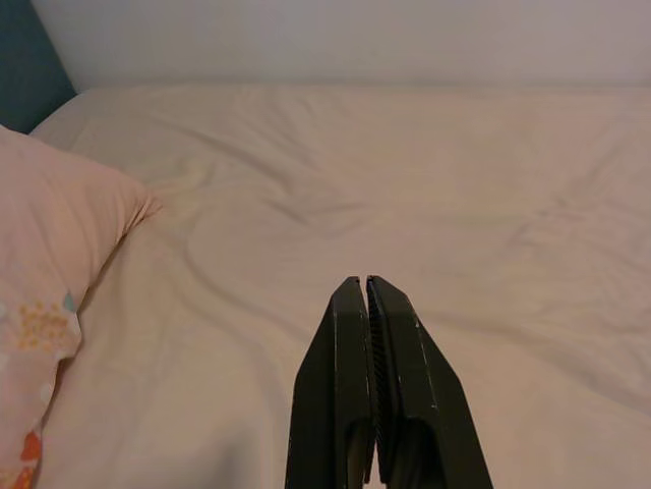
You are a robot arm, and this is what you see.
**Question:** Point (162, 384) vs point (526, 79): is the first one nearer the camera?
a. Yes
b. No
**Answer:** a.

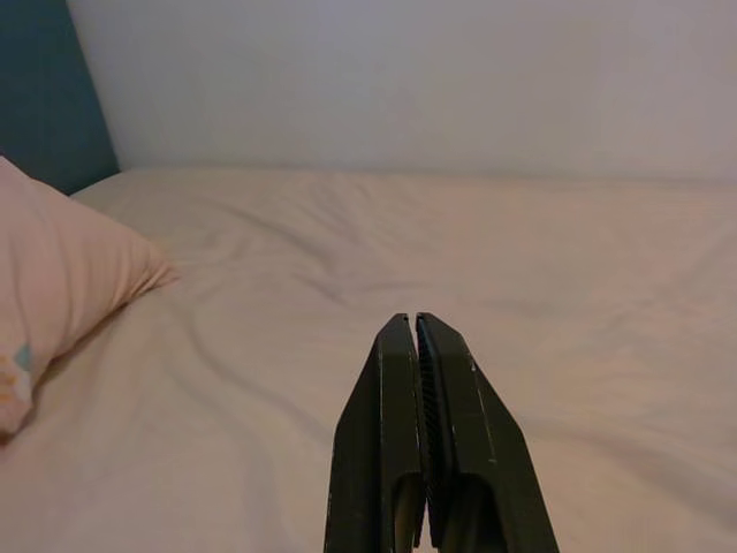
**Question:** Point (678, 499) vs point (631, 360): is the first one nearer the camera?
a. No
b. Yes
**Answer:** b.

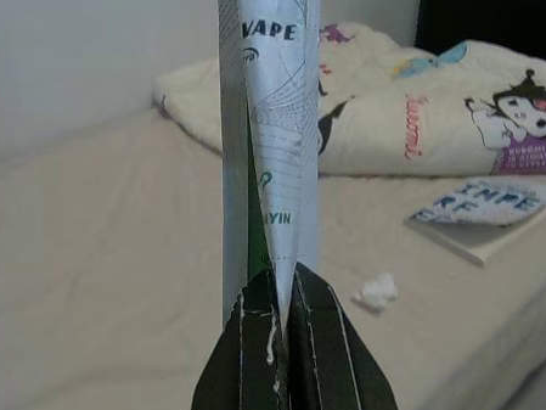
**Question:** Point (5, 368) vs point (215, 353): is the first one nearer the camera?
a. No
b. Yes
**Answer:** a.

